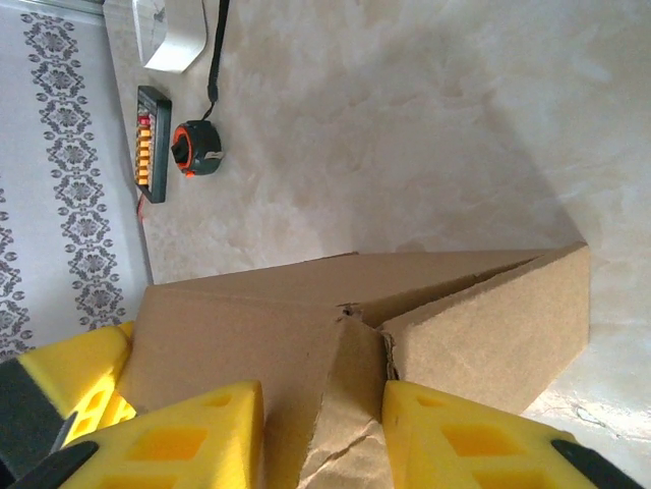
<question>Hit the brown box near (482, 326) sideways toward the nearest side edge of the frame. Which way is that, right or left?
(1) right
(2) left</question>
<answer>1</answer>
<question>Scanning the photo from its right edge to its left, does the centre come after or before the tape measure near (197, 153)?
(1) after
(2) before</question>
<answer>2</answer>
